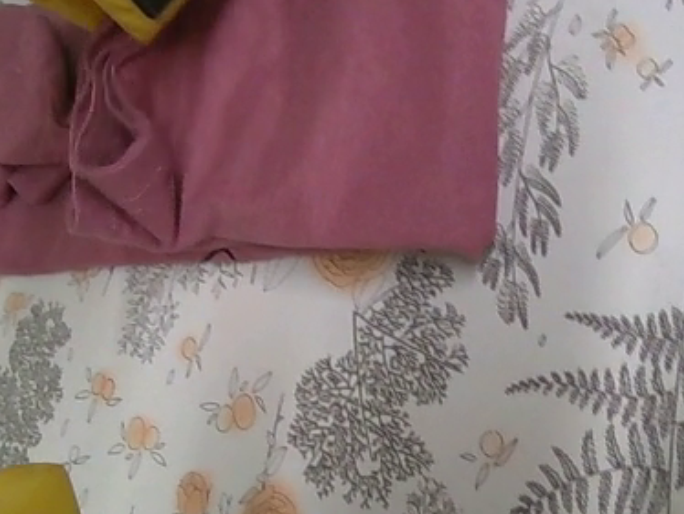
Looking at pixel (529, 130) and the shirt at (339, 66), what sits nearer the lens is pixel (529, 130).
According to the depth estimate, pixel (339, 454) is 239 mm from the camera.
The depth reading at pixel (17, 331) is 382 mm.
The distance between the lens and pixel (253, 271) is 285 mm.
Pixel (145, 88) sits 309 mm from the camera.
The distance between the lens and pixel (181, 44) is 301 mm.
